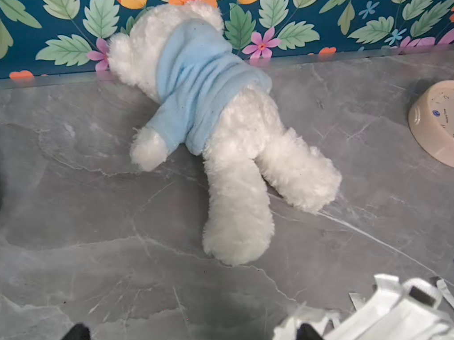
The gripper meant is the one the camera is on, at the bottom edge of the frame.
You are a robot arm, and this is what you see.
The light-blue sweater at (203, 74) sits 31.5 centimeters from the camera.
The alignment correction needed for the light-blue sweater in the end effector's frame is 0.7 centimeters to the right and 3.0 centimeters up.
